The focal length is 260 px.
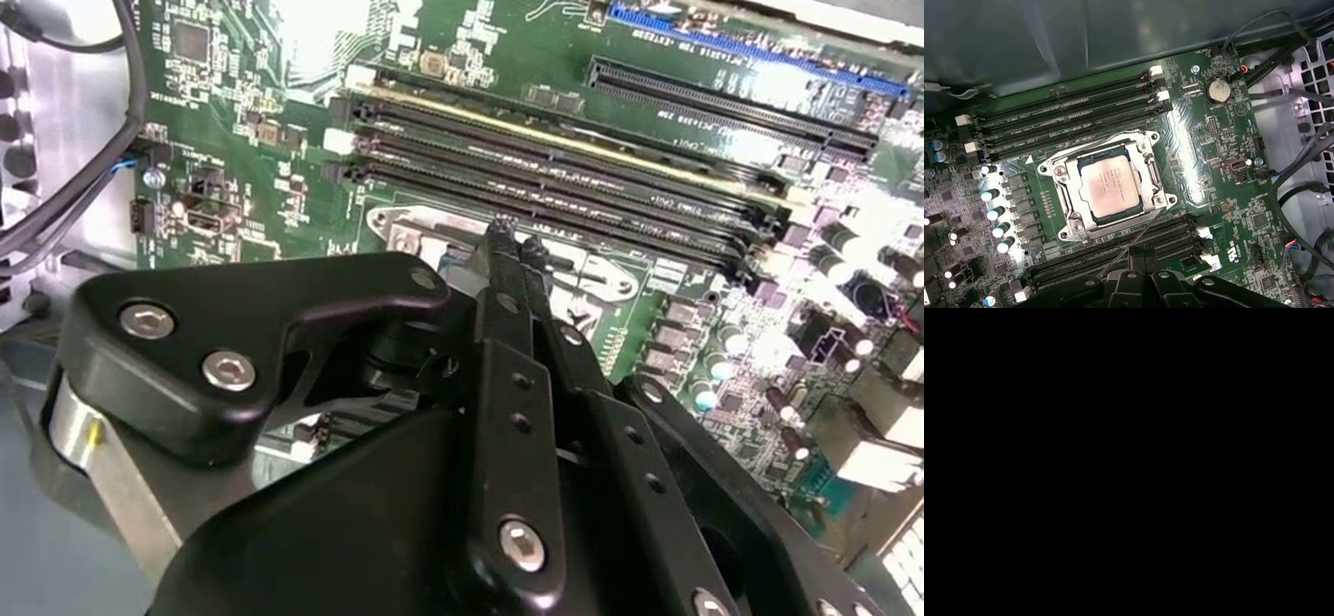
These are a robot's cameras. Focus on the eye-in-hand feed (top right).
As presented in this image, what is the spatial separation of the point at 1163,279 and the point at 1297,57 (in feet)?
0.81

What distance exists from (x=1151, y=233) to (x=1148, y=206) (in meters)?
0.02

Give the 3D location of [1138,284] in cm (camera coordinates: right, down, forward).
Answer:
(0.4, 5.0, 9.9)

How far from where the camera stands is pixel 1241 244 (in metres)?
0.23

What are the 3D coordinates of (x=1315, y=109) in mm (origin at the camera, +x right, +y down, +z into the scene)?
(178, -44, 238)

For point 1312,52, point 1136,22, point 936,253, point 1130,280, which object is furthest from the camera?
point 1312,52

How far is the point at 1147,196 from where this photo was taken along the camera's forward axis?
0.682 feet

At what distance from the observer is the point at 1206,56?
0.22m

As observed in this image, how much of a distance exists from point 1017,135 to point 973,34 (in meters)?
0.09

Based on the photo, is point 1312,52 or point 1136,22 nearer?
point 1136,22

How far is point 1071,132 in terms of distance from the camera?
20.2cm

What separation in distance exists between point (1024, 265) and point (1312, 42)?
310 mm

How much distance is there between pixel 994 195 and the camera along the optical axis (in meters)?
0.20

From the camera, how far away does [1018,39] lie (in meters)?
0.13

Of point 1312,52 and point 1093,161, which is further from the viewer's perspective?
point 1312,52

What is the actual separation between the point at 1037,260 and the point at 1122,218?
75mm

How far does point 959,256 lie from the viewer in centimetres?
19.4

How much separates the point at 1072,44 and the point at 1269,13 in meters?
0.15

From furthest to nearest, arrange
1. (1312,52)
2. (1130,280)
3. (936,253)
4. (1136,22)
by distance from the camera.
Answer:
(1312,52) > (936,253) > (1136,22) > (1130,280)

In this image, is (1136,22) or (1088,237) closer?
(1136,22)

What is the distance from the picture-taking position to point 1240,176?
0.23 meters

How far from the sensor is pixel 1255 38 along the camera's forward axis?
0.24 metres

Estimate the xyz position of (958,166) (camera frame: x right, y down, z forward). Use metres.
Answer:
(-0.130, 0.007, 0.194)
